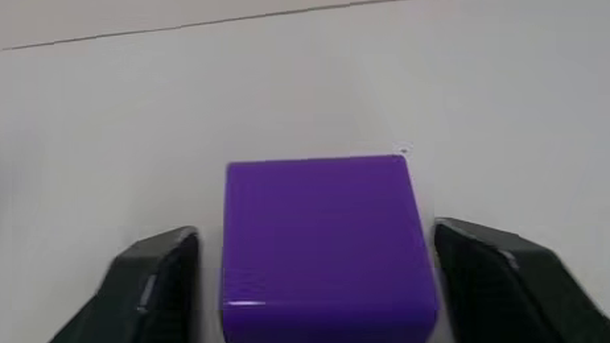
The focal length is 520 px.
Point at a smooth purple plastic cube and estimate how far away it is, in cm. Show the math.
Pixel: (326, 269)
Endpoints: (221, 280), (433, 270)
Span in pixels = sqrt((433 - 221)**2 + (280 - 270)**2) = 212 px
True span ~ 3.1 cm
Depth = focal length * true span / span in pixels = 520 * 3.1 / 212 = 7.6 cm
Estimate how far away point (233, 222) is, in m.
0.084
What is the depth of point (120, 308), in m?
0.072
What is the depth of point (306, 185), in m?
0.088
